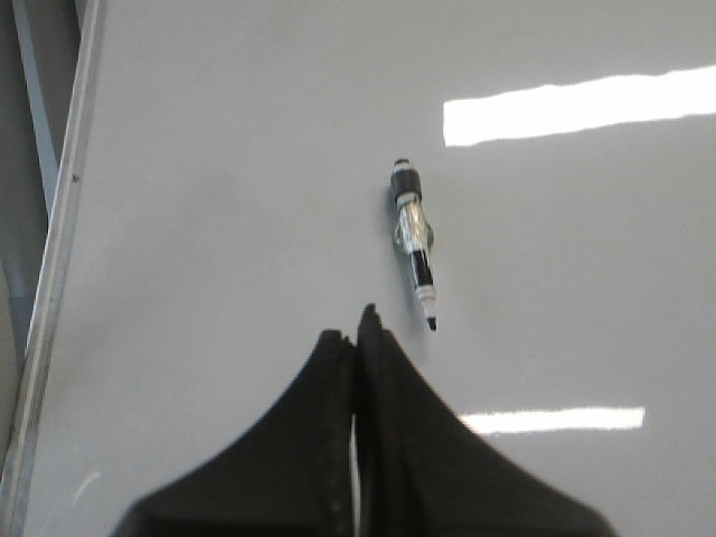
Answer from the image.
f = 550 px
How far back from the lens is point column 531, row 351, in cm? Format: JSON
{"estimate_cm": 39.3}
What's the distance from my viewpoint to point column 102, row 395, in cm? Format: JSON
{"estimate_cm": 40.6}
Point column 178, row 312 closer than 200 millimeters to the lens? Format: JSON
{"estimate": false}
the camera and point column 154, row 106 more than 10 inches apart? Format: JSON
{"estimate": true}
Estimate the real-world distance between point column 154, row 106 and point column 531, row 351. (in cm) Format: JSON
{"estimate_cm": 38.7}
